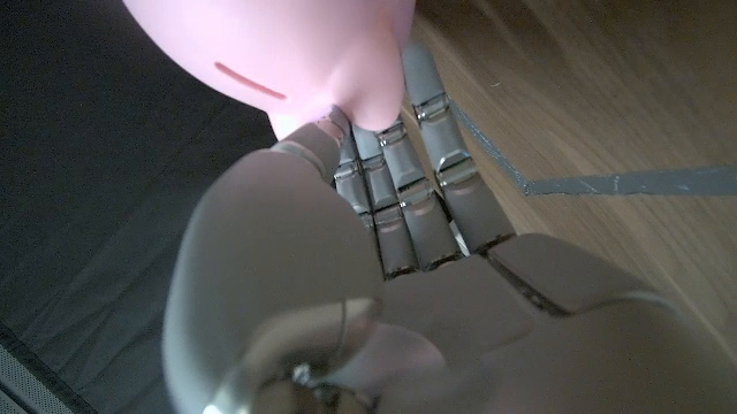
Operator: Please report the distance between the lens and pixel (653,60). In millimeters, please.
Robot: around 110mm
Operator: Please report the distance between the lens and pixel (153,240). In millimeters, please.
Robot: around 515mm
Operator: Please report the distance between the lens and pixel (659,43). In millimeters, please.
Robot: around 105mm
